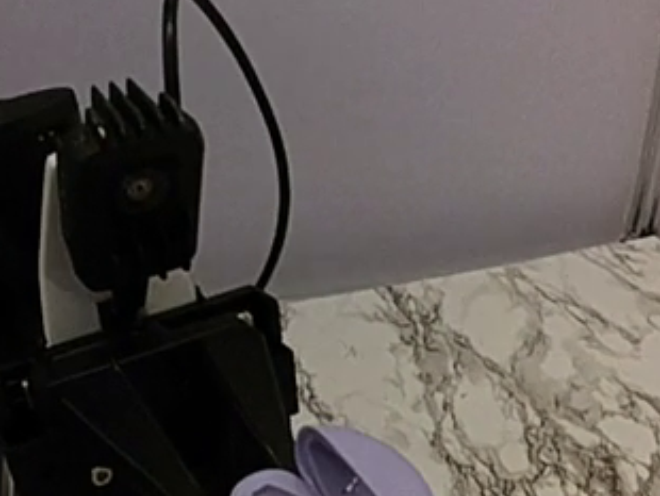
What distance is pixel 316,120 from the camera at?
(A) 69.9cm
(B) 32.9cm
(A)
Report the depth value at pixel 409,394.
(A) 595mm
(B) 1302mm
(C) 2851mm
(A)
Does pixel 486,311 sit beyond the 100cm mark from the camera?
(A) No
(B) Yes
(A)
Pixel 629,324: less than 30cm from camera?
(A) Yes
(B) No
(B)
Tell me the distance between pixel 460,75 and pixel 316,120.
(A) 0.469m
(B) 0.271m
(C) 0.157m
(C)
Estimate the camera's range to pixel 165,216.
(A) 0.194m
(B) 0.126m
(A)
